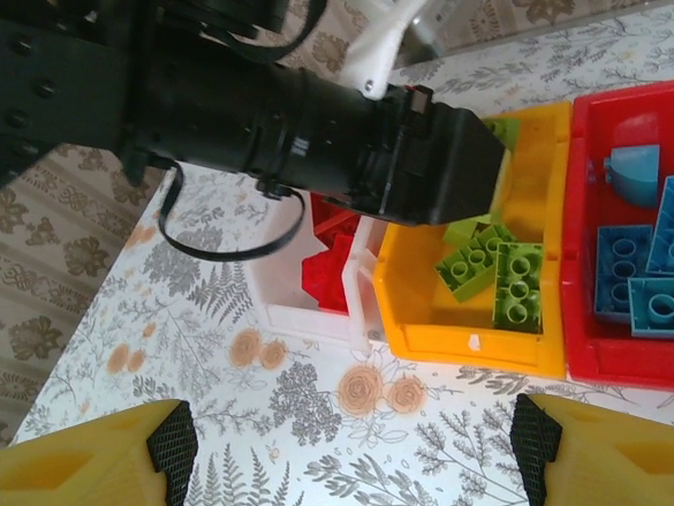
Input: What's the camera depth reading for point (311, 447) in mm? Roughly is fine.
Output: 365 mm
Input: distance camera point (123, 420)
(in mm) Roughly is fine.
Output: 82 mm
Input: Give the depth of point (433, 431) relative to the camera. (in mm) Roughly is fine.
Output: 319 mm
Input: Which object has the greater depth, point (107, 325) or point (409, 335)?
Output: point (107, 325)
